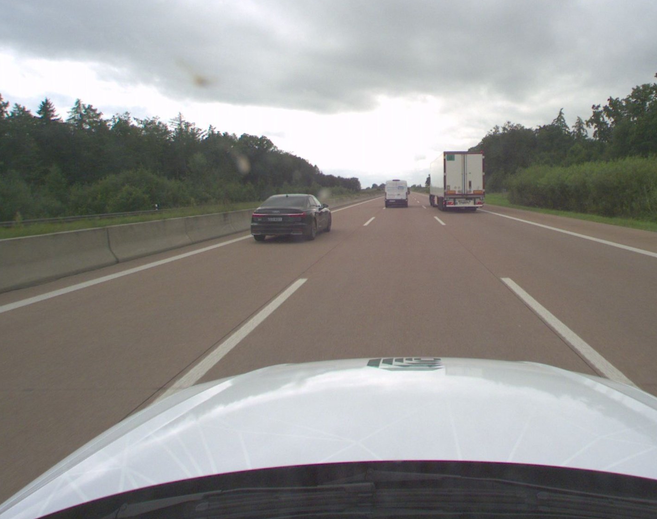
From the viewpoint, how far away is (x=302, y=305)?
6.40m

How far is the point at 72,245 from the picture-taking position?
9823mm

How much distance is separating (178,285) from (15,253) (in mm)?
2876

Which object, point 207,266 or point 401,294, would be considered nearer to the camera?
point 401,294

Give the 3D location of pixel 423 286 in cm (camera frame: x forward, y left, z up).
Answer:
(719, -154, -41)

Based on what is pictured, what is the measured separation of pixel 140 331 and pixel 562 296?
5.33 meters

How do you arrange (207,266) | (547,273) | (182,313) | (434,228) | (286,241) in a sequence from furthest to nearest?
(434,228), (286,241), (207,266), (547,273), (182,313)

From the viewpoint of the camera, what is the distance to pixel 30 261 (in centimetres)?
890

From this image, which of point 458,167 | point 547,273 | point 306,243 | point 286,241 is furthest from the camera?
point 458,167

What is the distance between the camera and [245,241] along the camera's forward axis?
446 inches

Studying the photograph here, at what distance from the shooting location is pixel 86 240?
1023cm

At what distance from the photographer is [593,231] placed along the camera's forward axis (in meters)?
14.4

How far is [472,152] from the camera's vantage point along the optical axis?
85.4 feet

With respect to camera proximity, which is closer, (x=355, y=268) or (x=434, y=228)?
(x=355, y=268)

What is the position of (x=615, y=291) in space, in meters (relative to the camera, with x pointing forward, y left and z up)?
(6.25, -4.25, -0.48)

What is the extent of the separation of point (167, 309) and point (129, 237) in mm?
5866

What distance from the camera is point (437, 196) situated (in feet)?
113

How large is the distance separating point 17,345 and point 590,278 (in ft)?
25.1

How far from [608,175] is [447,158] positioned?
9577 millimetres

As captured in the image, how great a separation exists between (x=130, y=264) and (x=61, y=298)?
3.08 m

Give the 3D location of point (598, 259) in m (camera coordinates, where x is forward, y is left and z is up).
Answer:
(8.89, -5.71, -0.03)

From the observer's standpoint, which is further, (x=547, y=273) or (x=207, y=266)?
(x=207, y=266)

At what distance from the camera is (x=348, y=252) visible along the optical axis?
37.0ft
